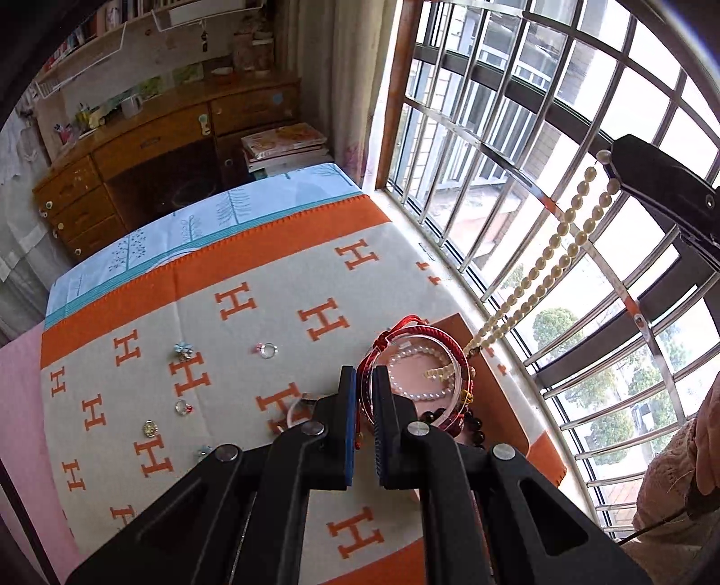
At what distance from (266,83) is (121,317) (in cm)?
92.6

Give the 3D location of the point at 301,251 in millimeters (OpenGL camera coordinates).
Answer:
(-80, 75, -376)

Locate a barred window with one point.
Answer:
[540,135]

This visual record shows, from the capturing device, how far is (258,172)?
0.76 meters

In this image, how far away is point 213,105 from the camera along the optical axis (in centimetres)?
68.8

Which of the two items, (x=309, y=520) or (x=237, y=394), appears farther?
(x=237, y=394)

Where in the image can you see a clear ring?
(182,407)

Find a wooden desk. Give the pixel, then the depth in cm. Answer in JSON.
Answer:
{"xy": [149, 149], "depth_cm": 67.2}

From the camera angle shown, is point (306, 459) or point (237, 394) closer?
point (306, 459)

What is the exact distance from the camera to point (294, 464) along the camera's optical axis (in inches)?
2.40

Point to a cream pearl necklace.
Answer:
[535,273]

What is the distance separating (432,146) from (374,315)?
2.411 ft

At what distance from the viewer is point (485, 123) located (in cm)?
51.4

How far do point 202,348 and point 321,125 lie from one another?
2.937 feet

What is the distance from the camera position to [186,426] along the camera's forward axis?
0.779 ft

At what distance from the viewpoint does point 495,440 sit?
0.26 meters

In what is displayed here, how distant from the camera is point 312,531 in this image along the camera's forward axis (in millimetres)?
200

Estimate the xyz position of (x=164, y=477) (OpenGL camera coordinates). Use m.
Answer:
(-0.211, -0.187, -0.201)

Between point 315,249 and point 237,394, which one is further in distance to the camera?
point 315,249

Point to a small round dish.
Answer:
(443,356)

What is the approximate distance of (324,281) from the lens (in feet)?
1.16

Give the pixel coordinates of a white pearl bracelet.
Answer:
[416,387]

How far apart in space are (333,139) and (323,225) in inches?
20.55
